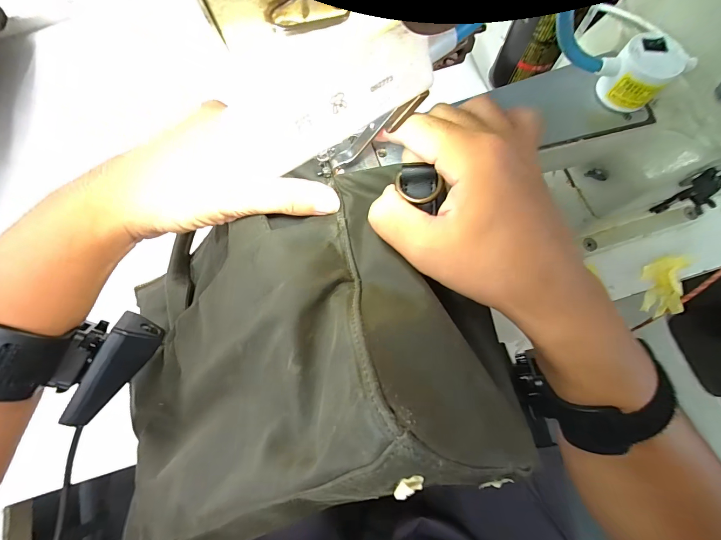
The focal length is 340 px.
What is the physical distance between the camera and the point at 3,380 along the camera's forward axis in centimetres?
16.3

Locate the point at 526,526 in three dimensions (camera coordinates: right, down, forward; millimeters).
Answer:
(184, 284, 371)

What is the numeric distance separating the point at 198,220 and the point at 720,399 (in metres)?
0.733

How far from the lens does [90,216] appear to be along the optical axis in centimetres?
16.9

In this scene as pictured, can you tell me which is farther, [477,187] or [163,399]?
[163,399]

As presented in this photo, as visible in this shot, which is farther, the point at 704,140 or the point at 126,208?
the point at 704,140

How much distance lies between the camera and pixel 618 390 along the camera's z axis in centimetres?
18.0

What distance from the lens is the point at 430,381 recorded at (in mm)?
142

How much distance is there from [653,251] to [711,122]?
0.184 metres

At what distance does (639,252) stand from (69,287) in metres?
0.509

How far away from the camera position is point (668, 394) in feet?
0.620

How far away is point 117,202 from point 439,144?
16.9cm

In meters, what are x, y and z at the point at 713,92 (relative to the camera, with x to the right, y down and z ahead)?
(0.231, -0.116, 0.220)

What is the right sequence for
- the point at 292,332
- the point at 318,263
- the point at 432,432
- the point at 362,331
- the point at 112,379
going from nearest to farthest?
the point at 432,432, the point at 362,331, the point at 292,332, the point at 318,263, the point at 112,379

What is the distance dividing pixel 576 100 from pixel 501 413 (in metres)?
0.228

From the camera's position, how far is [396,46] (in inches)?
4.16

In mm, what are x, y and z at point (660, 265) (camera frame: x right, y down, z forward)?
(316, -4, 354)

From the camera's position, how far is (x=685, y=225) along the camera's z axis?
14.41 inches

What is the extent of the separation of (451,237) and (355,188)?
0.080 m

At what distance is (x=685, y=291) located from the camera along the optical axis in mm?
346

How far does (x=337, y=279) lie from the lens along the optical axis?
0.188m

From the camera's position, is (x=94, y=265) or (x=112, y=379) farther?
(x=112, y=379)

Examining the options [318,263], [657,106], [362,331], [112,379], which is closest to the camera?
[362,331]
